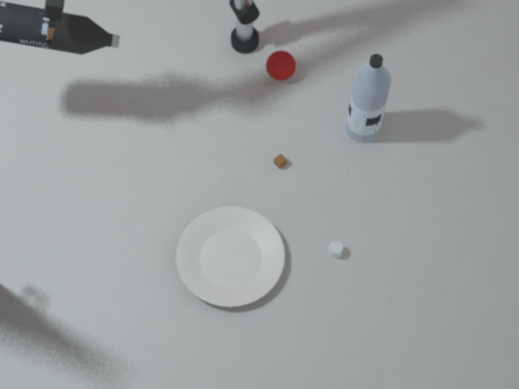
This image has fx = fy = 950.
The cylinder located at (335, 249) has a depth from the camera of 2.3 meters.
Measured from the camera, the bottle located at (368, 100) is 2.3 meters away.
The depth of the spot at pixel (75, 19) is 2.2 meters.
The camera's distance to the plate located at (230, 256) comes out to 2.3 meters.
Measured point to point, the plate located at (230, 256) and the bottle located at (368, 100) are 0.5 meters apart.
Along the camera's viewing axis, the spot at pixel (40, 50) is 2.6 meters out.
